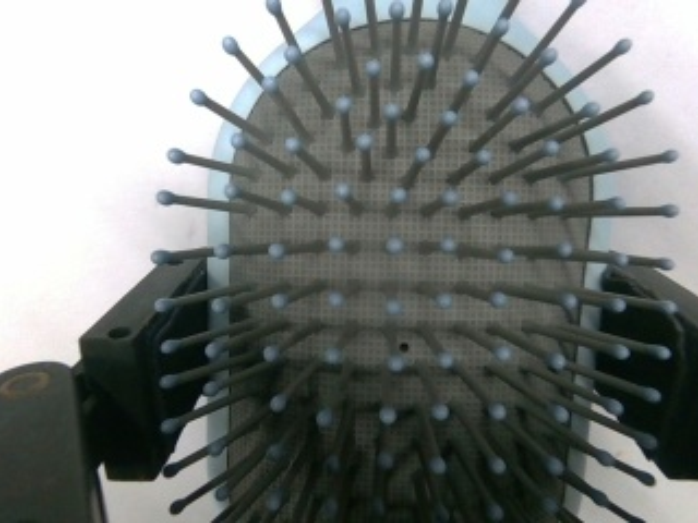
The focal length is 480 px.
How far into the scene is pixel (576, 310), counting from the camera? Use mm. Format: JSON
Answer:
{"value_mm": 85}
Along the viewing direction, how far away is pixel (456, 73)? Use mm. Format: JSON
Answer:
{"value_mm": 86}
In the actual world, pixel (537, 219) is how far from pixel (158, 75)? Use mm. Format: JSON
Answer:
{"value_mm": 105}
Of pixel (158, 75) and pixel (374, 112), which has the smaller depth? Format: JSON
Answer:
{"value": "pixel (374, 112)"}
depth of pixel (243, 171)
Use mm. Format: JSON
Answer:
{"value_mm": 85}
